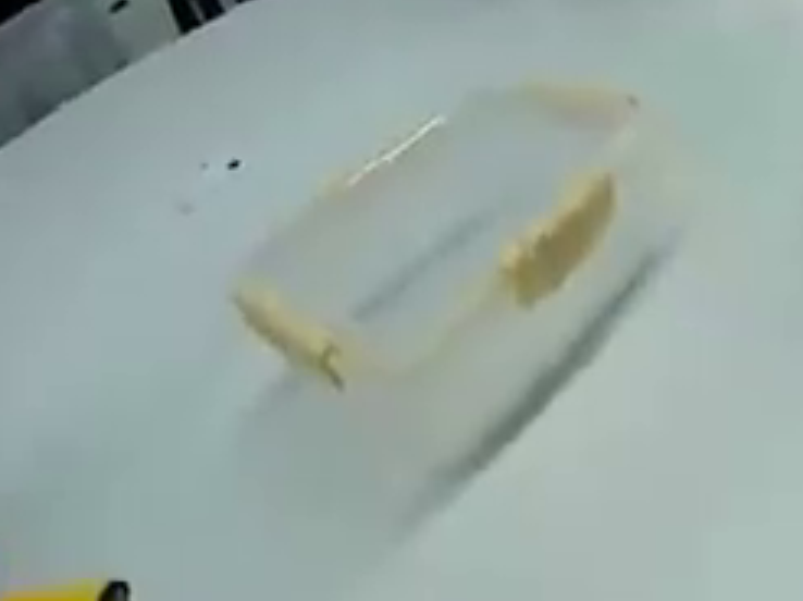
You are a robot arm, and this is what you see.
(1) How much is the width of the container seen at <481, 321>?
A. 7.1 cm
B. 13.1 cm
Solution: B.
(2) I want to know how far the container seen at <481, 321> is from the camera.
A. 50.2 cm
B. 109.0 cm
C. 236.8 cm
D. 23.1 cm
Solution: D.
